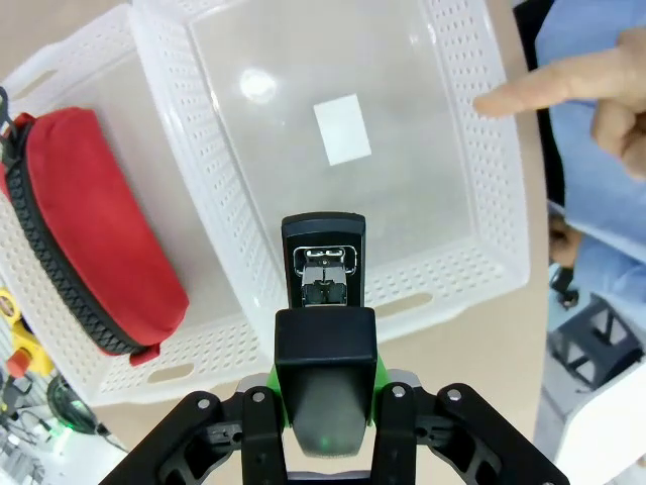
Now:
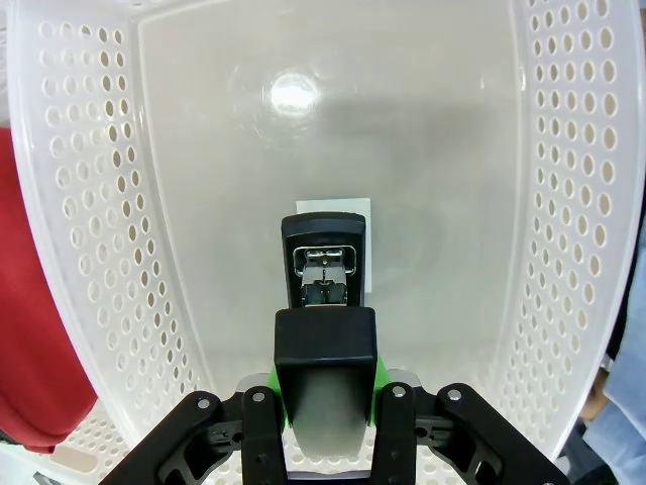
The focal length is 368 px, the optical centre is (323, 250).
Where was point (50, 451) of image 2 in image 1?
[157, 352]
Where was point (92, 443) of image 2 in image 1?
[184, 355]
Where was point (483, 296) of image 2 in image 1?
[442, 142]
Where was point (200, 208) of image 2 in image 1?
[253, 127]
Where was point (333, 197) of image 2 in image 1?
[334, 99]
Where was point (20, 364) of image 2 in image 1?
[130, 274]
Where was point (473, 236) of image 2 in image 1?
[422, 105]
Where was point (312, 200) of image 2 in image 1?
[322, 104]
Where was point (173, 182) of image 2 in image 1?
[232, 115]
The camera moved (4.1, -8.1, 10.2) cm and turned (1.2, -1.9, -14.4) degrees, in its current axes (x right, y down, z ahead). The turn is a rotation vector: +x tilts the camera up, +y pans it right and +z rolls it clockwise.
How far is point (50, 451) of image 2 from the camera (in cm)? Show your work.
Match in image 1: (157, 352)
Lens distortion: too large to triangulate
Depth by eye ≈ 16.9 cm
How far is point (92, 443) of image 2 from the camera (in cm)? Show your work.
Match in image 1: (184, 355)
Lens distortion: too large to triangulate
Depth by eye ≈ 22.1 cm
